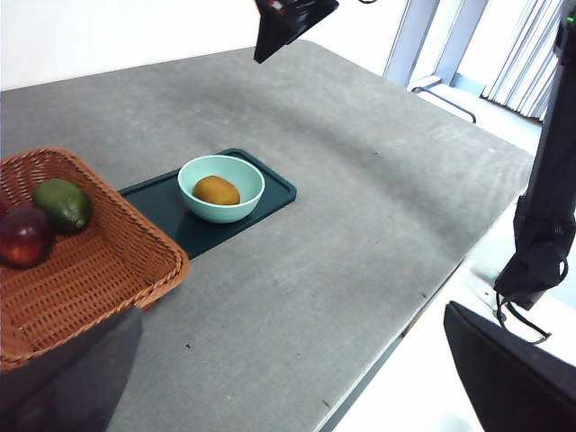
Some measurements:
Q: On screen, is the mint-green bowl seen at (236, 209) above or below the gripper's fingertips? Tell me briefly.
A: In the picture, the mint-green bowl seen at (236, 209) is above the gripper's fingertips.
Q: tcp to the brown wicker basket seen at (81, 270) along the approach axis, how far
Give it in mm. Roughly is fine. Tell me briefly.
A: About 320 millimetres along the axis.
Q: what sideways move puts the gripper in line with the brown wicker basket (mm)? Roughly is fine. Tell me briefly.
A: Something like 249 millimetres left.
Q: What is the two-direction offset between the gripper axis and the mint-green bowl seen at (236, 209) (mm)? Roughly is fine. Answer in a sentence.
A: It's 81 millimetres left and 115 millimetres down in the gripper's frame.
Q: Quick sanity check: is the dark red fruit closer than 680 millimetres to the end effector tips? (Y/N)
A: Y
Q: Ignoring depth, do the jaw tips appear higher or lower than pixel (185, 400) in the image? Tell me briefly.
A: The jaw tips are higher in the image.
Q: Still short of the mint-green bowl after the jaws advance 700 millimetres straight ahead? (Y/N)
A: N
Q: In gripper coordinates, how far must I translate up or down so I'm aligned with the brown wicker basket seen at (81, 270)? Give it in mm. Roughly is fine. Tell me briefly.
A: Move the gripper 155 millimetres down.
